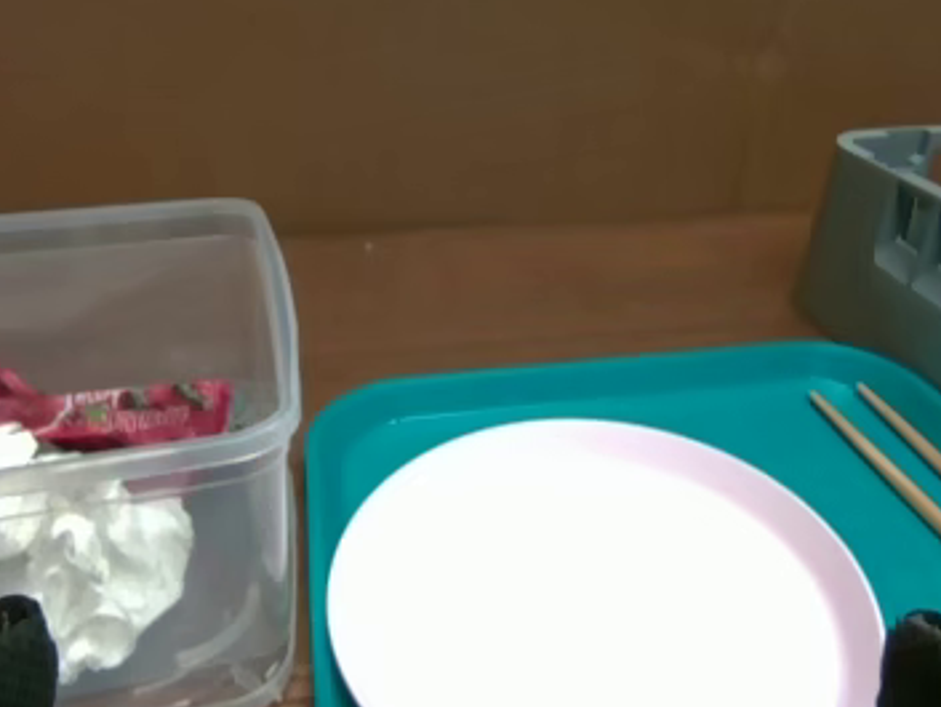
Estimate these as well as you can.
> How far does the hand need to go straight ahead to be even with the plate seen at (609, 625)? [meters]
0.157 m
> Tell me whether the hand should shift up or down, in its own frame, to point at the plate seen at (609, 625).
down
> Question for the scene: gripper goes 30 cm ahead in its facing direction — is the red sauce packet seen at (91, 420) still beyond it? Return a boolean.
false
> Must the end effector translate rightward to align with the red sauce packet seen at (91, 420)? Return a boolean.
false
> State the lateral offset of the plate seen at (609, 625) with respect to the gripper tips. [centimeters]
4.8 cm right
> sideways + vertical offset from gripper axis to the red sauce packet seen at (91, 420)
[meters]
0.150 m left and 0.107 m down
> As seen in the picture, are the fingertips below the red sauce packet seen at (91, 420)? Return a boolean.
true
